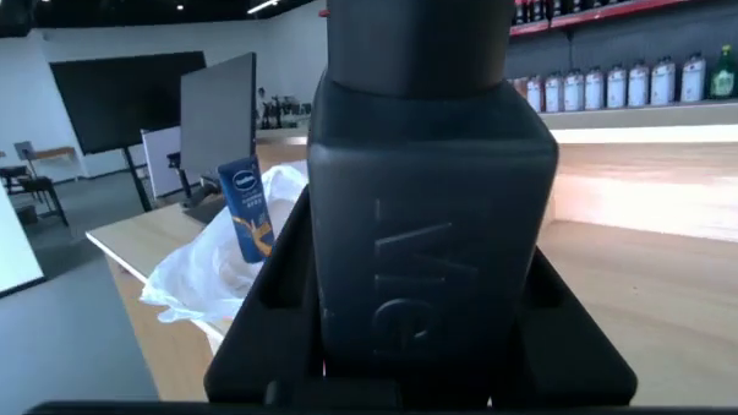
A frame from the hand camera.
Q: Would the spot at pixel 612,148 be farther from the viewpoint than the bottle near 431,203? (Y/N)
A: Y
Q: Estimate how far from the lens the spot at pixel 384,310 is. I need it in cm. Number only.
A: 6.8
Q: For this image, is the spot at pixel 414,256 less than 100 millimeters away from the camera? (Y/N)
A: Y
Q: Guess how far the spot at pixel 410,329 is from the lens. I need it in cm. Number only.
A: 7.0
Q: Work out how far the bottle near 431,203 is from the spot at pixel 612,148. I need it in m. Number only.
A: 0.623
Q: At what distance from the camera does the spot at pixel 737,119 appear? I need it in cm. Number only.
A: 42.1
